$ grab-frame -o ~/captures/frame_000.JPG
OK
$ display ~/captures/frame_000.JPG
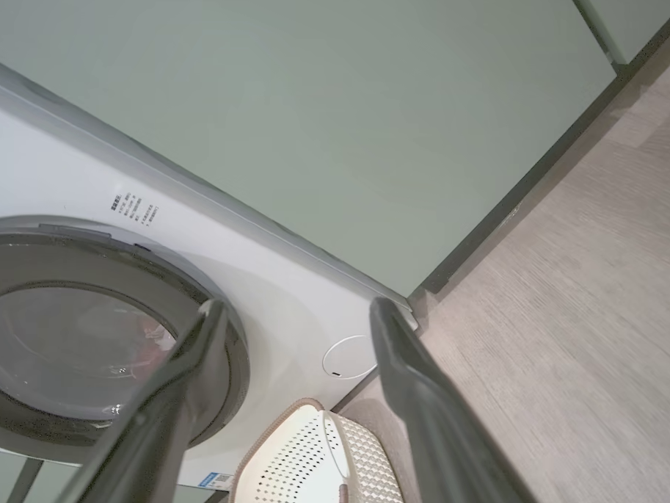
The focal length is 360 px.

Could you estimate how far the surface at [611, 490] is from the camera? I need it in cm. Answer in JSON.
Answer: {"estimate_cm": 38.3}
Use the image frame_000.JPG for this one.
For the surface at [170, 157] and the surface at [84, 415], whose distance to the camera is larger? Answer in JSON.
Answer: {"estimate": "surface at [84, 415]"}
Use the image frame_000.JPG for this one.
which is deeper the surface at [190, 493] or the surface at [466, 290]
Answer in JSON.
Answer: {"estimate": "surface at [190, 493]"}
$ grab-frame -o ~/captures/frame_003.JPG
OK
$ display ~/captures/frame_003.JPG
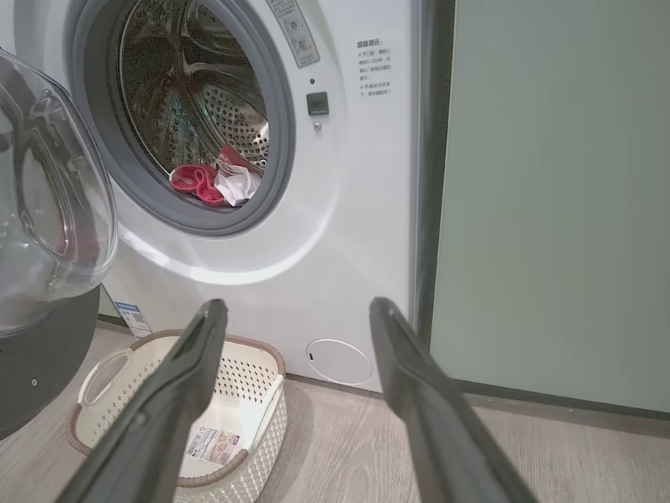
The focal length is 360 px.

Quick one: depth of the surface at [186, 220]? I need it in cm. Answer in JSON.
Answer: {"estimate_cm": 56.7}
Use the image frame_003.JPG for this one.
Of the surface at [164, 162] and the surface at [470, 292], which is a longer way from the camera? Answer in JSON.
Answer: {"estimate": "surface at [164, 162]"}
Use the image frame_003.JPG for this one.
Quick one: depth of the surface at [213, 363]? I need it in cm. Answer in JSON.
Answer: {"estimate_cm": 8.7}
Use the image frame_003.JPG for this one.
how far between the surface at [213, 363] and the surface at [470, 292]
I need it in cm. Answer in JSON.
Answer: {"estimate_cm": 43.9}
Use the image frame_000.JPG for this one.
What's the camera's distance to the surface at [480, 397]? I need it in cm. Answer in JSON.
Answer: {"estimate_cm": 54.6}
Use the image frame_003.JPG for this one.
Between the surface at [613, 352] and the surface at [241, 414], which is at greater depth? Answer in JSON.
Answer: {"estimate": "surface at [241, 414]"}
